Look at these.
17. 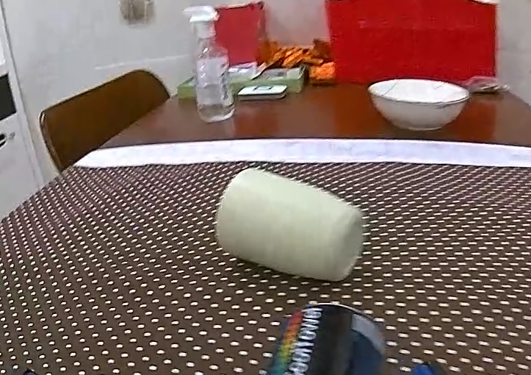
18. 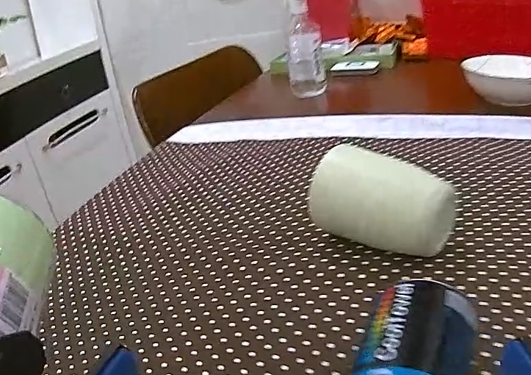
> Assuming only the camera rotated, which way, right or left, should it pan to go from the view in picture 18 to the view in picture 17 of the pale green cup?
right
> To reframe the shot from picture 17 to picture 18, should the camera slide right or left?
left
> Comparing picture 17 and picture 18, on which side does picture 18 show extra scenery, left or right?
left
